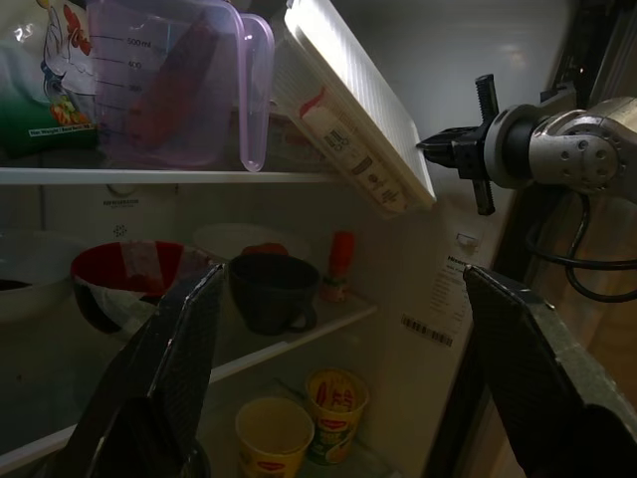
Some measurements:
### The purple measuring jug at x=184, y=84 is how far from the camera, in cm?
29.6 cm

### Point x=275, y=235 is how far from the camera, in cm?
57.6 cm

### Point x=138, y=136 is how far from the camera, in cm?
30.5 cm

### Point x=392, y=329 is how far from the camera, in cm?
51.4 cm

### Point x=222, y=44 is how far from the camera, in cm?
28.8 cm

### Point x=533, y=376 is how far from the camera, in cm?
7.3 cm

